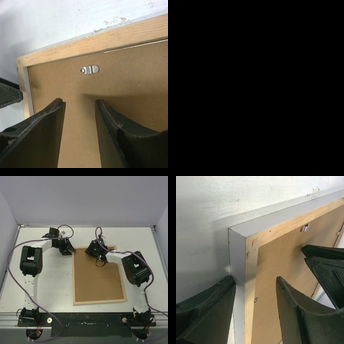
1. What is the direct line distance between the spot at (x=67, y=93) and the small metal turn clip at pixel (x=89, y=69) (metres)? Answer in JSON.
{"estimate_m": 0.043}
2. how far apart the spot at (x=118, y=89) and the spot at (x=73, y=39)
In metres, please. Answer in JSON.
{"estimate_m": 0.078}
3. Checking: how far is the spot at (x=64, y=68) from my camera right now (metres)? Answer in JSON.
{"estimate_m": 0.176}
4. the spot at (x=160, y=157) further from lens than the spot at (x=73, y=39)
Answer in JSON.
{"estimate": false}
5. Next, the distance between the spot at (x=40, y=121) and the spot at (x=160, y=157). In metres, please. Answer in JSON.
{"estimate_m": 0.066}
